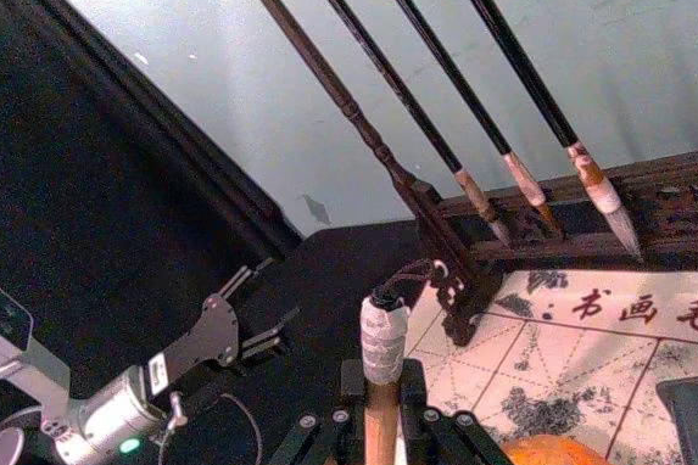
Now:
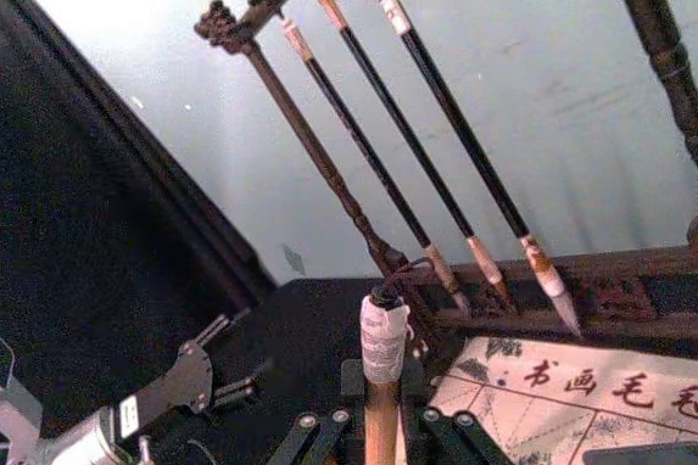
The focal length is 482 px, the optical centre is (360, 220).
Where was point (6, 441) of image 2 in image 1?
[38, 403]
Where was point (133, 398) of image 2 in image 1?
[161, 356]
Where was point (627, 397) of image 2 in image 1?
[696, 322]
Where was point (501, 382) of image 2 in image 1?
[546, 316]
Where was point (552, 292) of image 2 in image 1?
[606, 209]
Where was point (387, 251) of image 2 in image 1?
[414, 183]
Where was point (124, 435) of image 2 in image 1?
[155, 392]
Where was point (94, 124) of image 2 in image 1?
[101, 86]
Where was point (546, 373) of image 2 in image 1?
[597, 303]
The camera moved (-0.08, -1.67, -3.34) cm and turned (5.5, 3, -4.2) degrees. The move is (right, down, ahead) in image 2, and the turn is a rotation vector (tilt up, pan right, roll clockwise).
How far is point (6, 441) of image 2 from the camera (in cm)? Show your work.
Match in image 1: (38, 403)
Lens distortion: small
With the camera's turn undone = (38, 403) rotated by (-5.5, -3, 4.2) degrees = (-30, 439)
Disparity in x = -30 − 6 = -36 px
Pixels from centre = -30 − 360 = -390 px
Depth = (focal length × move right − pixels from centre × move ahead) ÷ disparity = (482 × (-0.08) − (-390) × (-3.34)) ÷ (-36) = (-38.56 − 1302.6) ÷ (-36) = -1341.16 ÷ (-36) = 37.3 cm
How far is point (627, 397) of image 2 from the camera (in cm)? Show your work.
Match in image 1: (696, 322)
Lens distortion: small
With the camera's turn undone = (696, 322) rotated by (-5.5, -3, 4.2) degrees = (658, 391)
Disparity in x = 658 − 627 = 31 px
Pixels from centre = 658 − 360 = 298 px
Depth = (focal length × move right − pixels from centre × move ahead) ÷ disparity = (482 × (-0.08) − 298 × (-3.34)) ÷ 31 = (-38.56 − (-995.32)) ÷ 31 = 956.76 ÷ 31 = 30.9 cm
